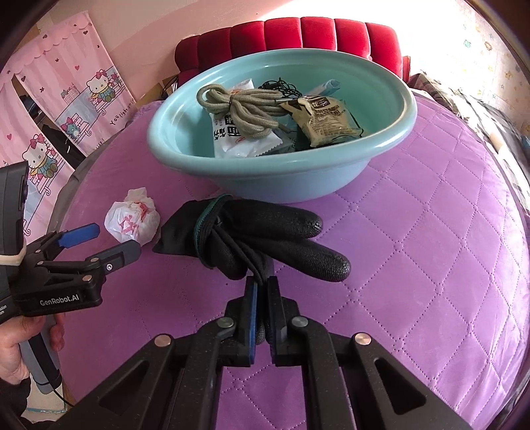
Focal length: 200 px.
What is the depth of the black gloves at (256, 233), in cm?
12.3
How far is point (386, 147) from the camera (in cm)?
9.3
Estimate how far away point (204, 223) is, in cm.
13.5
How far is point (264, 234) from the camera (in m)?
0.122
